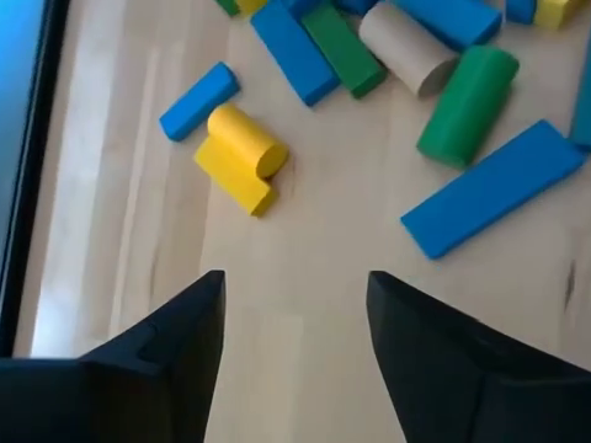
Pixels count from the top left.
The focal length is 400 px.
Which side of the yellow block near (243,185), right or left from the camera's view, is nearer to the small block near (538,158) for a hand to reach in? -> right
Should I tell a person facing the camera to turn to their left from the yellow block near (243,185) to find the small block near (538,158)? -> yes
